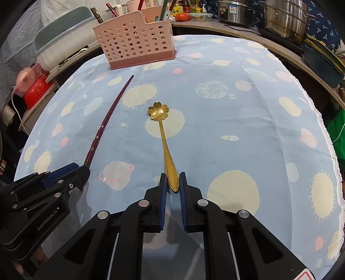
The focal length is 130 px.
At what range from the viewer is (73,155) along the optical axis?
0.535 feet

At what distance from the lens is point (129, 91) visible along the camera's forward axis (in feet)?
0.73

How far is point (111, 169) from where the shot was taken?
0.14 m

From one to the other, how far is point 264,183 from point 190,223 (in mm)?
91

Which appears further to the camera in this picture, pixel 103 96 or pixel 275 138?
pixel 103 96

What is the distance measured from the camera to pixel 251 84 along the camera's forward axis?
0.605 feet

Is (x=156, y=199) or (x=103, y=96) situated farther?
(x=103, y=96)

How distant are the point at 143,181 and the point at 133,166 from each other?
0.02m

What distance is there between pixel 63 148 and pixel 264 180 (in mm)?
292

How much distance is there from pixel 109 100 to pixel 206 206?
230 mm

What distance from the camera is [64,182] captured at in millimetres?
96

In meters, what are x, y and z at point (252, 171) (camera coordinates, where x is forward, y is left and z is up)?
(0.116, -0.080, -0.027)

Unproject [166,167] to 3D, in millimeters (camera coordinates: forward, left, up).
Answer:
(135, 6, -23)

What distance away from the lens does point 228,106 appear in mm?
167

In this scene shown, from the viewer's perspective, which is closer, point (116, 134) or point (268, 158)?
point (268, 158)

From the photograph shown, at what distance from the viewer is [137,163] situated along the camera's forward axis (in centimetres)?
14.4

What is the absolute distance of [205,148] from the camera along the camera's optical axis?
0.14 metres
